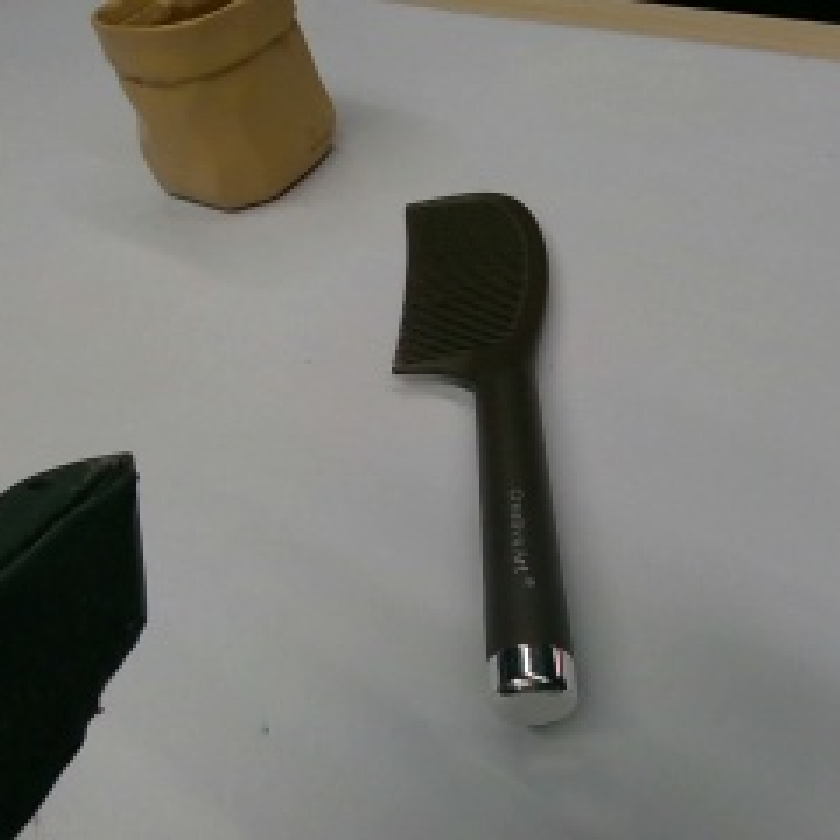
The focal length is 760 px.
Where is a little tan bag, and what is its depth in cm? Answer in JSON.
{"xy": [215, 96], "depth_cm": 29.0}
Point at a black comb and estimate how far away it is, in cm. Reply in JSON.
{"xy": [502, 386], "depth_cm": 22.3}
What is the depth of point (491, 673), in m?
0.160
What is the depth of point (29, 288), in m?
0.307
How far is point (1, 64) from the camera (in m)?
0.481
